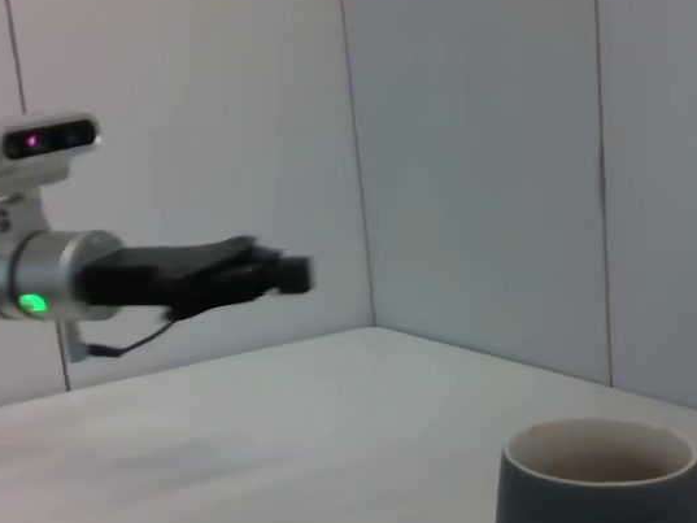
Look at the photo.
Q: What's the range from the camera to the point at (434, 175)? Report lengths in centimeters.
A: Roughly 85.9 cm.
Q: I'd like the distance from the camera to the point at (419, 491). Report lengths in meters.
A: Roughly 0.509 m.
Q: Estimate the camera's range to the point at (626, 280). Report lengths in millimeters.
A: Roughly 650 mm.
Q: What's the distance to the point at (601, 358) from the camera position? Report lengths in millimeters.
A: Roughly 687 mm.
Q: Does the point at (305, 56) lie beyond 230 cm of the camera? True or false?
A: False.
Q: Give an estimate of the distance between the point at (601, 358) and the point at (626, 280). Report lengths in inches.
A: Roughly 3.1 in.
